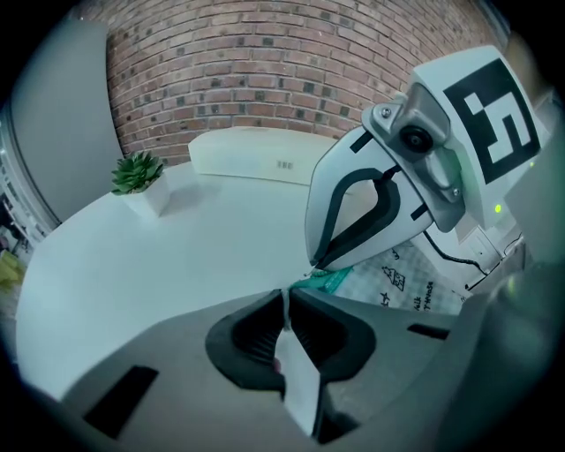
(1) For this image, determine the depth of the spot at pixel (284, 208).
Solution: I'd say 18.8 centimeters.
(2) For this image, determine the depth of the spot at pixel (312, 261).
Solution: I'd say 11.9 centimeters.
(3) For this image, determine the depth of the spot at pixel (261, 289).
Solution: I'd say 11.2 centimeters.
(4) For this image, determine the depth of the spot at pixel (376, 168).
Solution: I'd say 7.6 centimeters.
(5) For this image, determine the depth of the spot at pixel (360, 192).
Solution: I'd say 24.8 centimeters.
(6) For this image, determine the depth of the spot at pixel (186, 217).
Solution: I'd say 15.7 centimeters.
